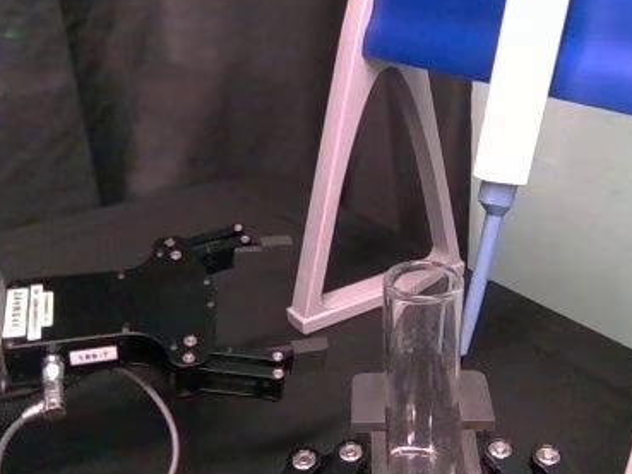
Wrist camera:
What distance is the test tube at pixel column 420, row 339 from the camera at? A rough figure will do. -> 14 centimetres.
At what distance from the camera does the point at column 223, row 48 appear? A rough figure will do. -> 77 centimetres.
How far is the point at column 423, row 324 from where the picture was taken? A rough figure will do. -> 14 centimetres.
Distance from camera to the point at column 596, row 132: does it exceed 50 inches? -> Nope.
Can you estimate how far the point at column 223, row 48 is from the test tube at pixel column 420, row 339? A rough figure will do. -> 68 centimetres.
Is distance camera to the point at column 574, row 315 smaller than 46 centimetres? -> Nope.
